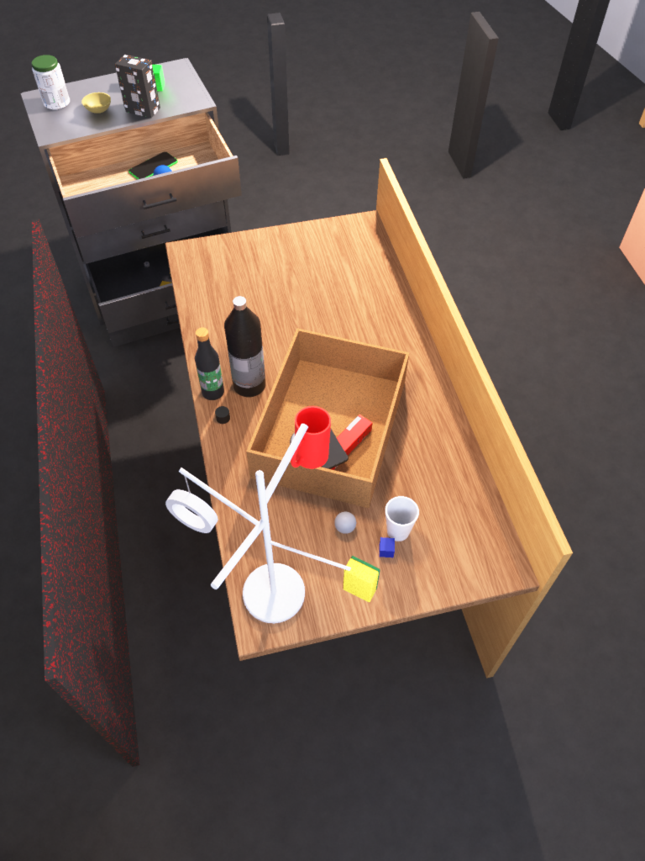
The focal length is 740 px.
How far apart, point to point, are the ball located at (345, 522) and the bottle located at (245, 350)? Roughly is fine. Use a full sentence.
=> The segment joining the ball located at (345, 522) and the bottle located at (245, 350) has a length of 0.5 meters.
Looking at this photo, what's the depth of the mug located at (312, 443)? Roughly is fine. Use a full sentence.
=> As far as I can tell, the mug located at (312, 443) is 1.4 meters from the camera.
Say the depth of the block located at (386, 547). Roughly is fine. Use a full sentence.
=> From the lens, the block located at (386, 547) is about 1.7 meters away.
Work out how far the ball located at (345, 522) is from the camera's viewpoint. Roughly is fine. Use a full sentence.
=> From the lens, the ball located at (345, 522) is about 1.7 meters away.
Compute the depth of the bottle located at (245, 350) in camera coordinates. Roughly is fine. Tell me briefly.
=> The depth of the bottle located at (245, 350) is 1.8 meters.
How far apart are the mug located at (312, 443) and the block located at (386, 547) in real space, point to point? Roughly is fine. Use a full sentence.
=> The real-world distance between the mug located at (312, 443) and the block located at (386, 547) is approximately 0.4 meters.
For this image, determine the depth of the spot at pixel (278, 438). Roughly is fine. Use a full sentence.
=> The estimated depth of the spot at pixel (278, 438) from the camera is 1.9 meters.
